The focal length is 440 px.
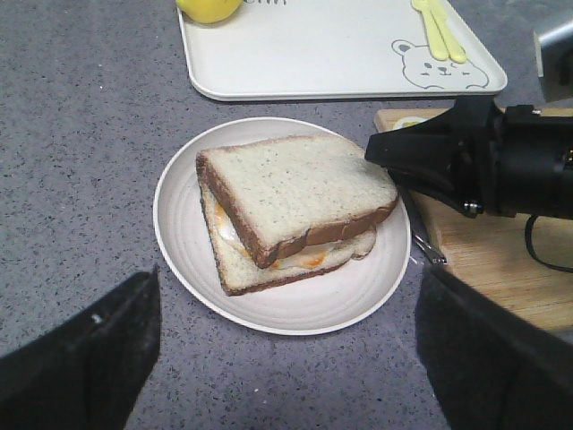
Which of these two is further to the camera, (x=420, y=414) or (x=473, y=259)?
(x=473, y=259)

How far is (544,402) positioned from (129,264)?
0.289 m

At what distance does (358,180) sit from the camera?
0.340 meters

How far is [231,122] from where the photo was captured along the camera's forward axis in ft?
1.236

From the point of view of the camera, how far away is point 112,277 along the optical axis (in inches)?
12.02

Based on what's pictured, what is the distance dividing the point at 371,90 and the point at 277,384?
0.313 metres

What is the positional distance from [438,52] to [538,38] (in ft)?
0.933

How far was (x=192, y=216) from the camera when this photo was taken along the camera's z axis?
0.342 m

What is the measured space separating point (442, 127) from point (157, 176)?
22.4 centimetres

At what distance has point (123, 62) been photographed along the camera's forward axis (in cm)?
43.8

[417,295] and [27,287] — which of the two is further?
[417,295]

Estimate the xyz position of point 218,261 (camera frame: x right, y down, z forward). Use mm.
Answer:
(-49, 47, 312)

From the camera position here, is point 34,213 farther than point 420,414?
Yes

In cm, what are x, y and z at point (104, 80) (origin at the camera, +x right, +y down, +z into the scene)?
(-17.3, -10.9, 41.9)

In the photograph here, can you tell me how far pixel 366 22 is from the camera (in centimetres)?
56.3

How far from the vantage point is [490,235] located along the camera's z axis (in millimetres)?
374

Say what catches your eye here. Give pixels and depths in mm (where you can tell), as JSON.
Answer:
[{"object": "white tray", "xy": [313, 46], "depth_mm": 514}, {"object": "bread", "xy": [295, 184], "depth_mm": 320}, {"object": "round white plate", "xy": [295, 309], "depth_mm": 311}, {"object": "lemon", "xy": [208, 8]}, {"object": "sandwich", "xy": [269, 270], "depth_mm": 309}]

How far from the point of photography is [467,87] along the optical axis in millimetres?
518
